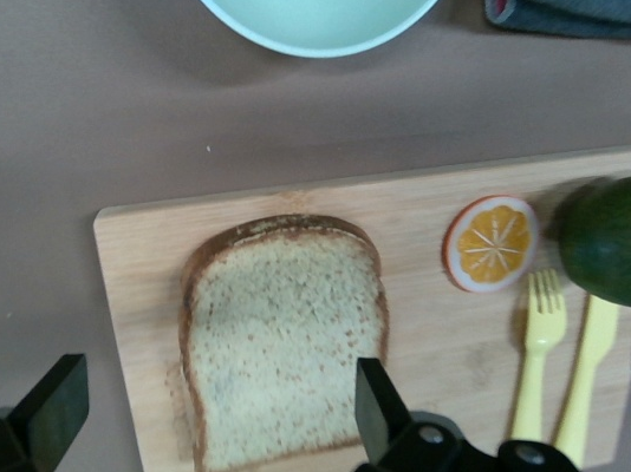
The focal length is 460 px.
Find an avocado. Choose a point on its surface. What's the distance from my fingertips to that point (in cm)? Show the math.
Where the fingertips would meet: at (225, 368), depth: about 16.4 cm
Avocado: at (603, 237), depth: about 22.1 cm
Ahead = object depth - fingertip depth = 22.1 - 16.4 = 5.7 cm
Right of the fingertips: about 18.1 cm
Down from the fingertips: about -4.2 cm
Straight-line distance = sqrt(ahead^2 + right^2 + down^2) = sqrt(5.7^2 + 18.1^2 + (-4.2)^2) = 19.4 cm
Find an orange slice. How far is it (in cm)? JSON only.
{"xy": [489, 242], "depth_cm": 25.2}
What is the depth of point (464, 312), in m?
0.27
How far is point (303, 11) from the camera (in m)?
0.20
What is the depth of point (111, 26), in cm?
20.6
